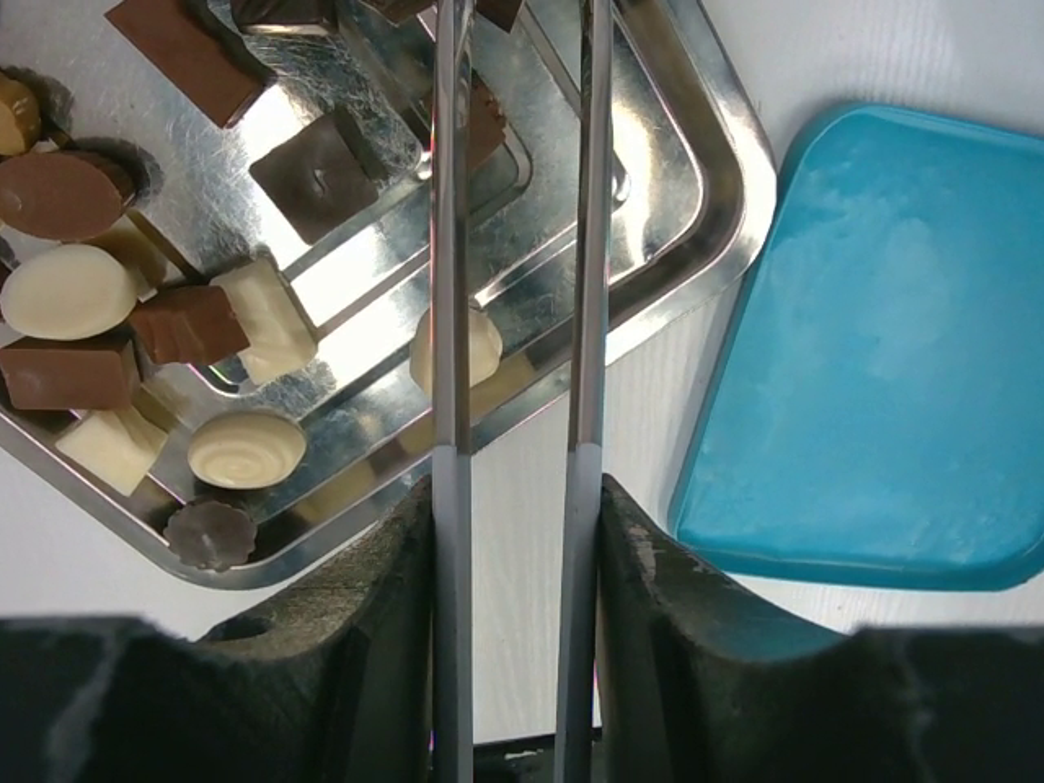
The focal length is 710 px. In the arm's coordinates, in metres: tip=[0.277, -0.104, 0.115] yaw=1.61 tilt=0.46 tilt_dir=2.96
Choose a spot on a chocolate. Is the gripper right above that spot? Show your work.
Chocolate: at (61, 194)
Going straight down, the gripper lands at: (488, 329)
Gap right in the picture ~ -0.117 m
Gap up in the picture ~ 0.049 m
Picture right, in the arm's axes = (cos(yaw), sin(yaw)) = (cos(1.61), sin(1.61)) = (-0.039, 0.999)
Picture up, in the arm's axes = (-sin(yaw), cos(yaw)) = (-0.999, -0.039)
Move = gap right * picture right + gap up * picture up = -0.117 * (-0.039, 0.999) + 0.049 * (-0.999, -0.039) = (-0.044, -0.119) m
Target = tip + move = (0.277, -0.104) + (-0.044, -0.119) = (0.233, -0.223) m
Length of the move = sqrt((-0.044)**2 + (-0.119)**2) = 0.127 m
Lined up (within 0.02 m)? 0.127 >= 0.02, so no
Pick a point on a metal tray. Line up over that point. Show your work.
Metal tray: at (695, 170)
Going straight down, the gripper lands at: (488, 329)
Gap right in the picture ~ 0.070 m
Gap up in the picture ~ 0.049 m
Picture right, in the arm's axes = (cos(yaw), sin(yaw)) = (cos(1.61), sin(1.61)) = (-0.039, 0.999)
Picture up, in the arm's axes = (-sin(yaw), cos(yaw)) = (-0.999, -0.039)
Move = gap right * picture right + gap up * picture up = 0.070 * (-0.039, 0.999) + 0.049 * (-0.999, -0.039) = (-0.052, 0.068) m
Target = tip + move = (0.277, -0.104) + (-0.052, 0.068) = (0.225, -0.036) m
Length of the move = sqrt((-0.052)**2 + 0.068**2) = 0.086 m
Lined up before moving (within 0.02 m)? 0.086 >= 0.02, so no
